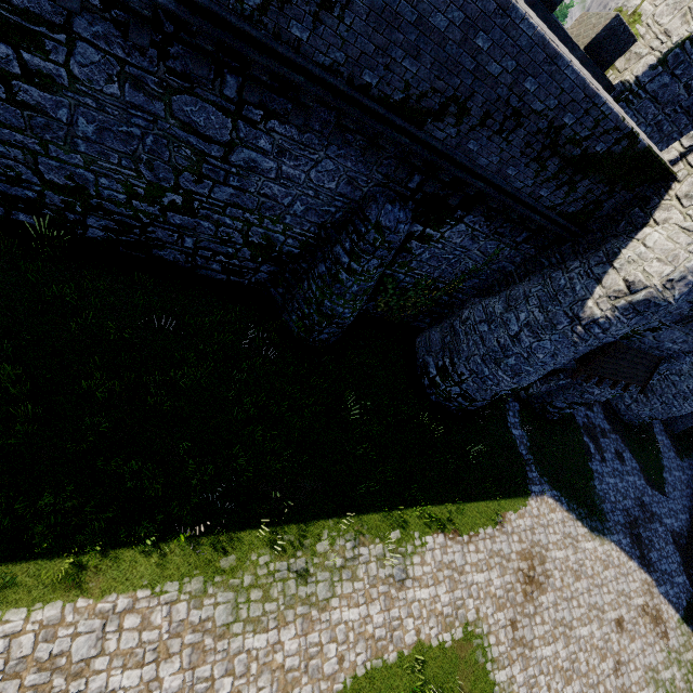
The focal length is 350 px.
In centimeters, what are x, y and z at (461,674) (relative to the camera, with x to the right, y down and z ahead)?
(363, 1030, 1090)

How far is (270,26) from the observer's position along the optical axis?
5.89 metres

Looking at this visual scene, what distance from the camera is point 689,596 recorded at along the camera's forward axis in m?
19.8

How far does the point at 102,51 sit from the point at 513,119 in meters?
8.37

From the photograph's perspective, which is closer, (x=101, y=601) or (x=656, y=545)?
(x=101, y=601)

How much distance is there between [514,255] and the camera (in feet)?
42.8

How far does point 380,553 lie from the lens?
36.9 ft

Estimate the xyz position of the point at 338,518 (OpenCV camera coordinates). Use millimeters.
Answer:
(-258, 5445, 10992)

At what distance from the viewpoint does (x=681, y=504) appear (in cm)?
2503

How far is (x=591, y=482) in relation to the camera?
789 inches

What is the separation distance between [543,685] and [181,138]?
20397 mm

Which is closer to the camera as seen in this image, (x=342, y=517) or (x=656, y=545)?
(x=342, y=517)

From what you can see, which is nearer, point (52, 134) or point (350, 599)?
point (52, 134)

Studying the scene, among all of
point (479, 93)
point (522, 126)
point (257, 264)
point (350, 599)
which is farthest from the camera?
point (257, 264)

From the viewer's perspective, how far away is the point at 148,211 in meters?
9.66

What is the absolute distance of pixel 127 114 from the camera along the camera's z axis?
24.1 ft

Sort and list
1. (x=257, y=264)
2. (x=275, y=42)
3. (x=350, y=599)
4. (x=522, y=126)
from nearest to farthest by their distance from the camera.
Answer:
(x=275, y=42), (x=522, y=126), (x=350, y=599), (x=257, y=264)

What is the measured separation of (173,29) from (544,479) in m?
21.5

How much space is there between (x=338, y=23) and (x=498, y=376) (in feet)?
38.5

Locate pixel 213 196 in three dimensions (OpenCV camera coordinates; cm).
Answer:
(-360, -407, 941)

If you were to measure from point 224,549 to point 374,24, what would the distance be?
11.9 meters

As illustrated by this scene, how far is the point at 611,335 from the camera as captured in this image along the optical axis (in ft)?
36.8

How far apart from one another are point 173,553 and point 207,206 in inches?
358
